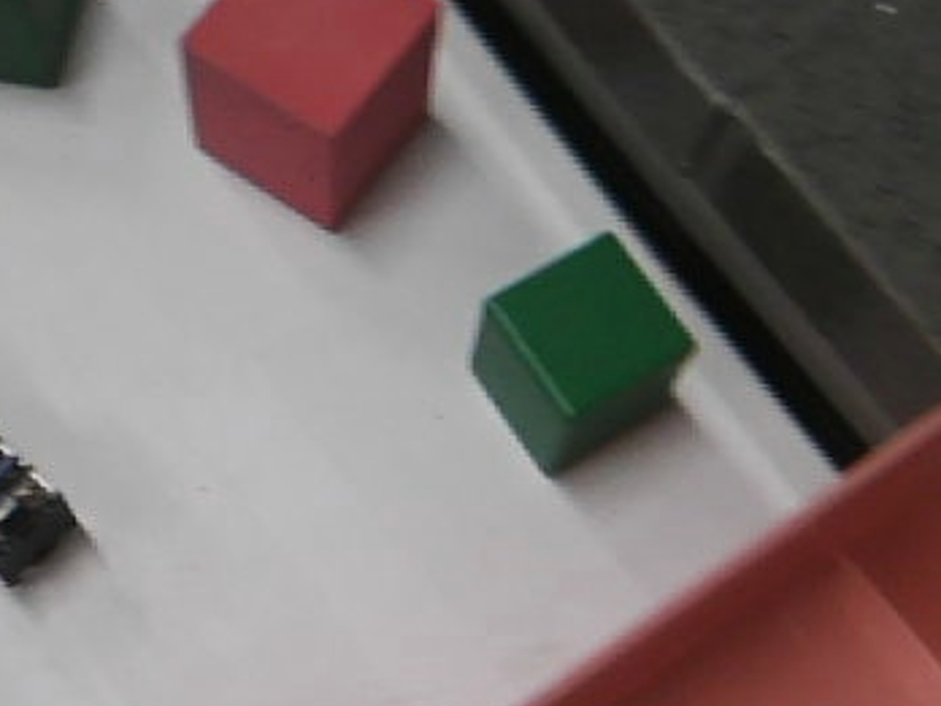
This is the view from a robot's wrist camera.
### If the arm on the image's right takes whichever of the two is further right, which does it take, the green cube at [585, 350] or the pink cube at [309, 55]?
the green cube

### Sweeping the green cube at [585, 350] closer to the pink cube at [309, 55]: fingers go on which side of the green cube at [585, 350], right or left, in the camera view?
right

